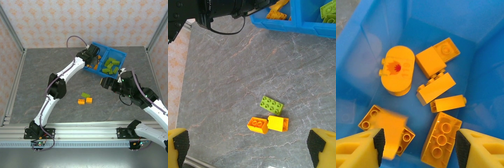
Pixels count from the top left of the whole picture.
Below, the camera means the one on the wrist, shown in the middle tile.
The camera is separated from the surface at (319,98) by 31.1 centimetres.
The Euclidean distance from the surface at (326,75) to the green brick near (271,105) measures 14.9 centimetres.
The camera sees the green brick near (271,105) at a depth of 36.8 centimetres.
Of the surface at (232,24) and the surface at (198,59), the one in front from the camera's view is the surface at (232,24).
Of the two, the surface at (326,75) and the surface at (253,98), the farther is the surface at (253,98).
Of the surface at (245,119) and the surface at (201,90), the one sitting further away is the surface at (201,90).
